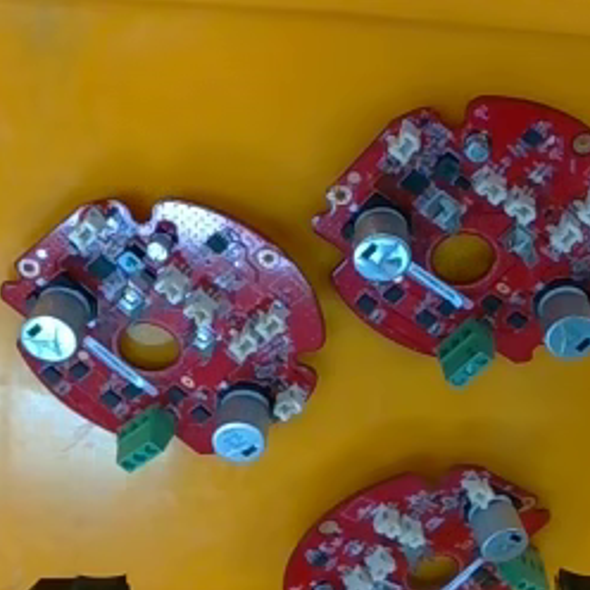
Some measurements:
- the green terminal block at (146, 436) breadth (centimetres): 2
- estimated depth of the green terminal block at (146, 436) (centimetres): 28
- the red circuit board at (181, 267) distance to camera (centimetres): 27
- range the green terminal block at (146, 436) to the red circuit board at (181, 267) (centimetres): 6
